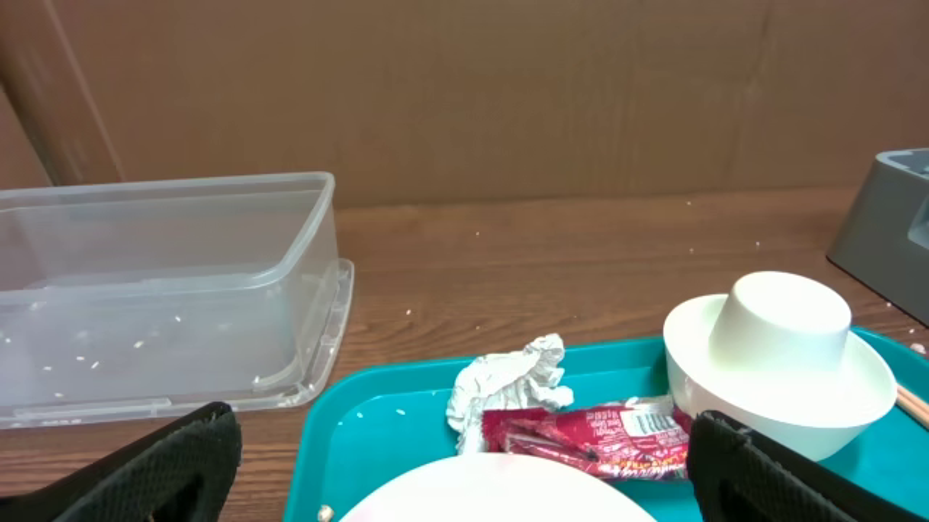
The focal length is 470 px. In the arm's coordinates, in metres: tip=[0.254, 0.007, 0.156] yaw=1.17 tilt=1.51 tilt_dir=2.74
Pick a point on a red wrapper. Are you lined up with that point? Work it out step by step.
Red wrapper: at (620, 441)
Spot straight below the gripper: below the picture
Error right in the picture ~ 0.086 m
Error up in the picture ~ 0.120 m
Picture right, in the arm's axes = (cos(yaw), sin(yaw)) = (cos(1.17), sin(1.17)) = (0.390, 0.921)
Picture up, in the arm's axes = (-sin(yaw), cos(yaw)) = (-0.921, 0.390)
Move = error right * picture right + error up * picture up = 0.086 * (0.390, 0.921) + 0.120 * (-0.921, 0.390) = (-0.077, 0.126) m
New position = tip + move = (0.254, 0.007) + (-0.077, 0.126) = (0.177, 0.133) m
Length of the move = sqrt((-0.077)**2 + 0.126**2) = 0.148 m
Lined up (within 0.02 m)? 0.148 >= 0.02, so no
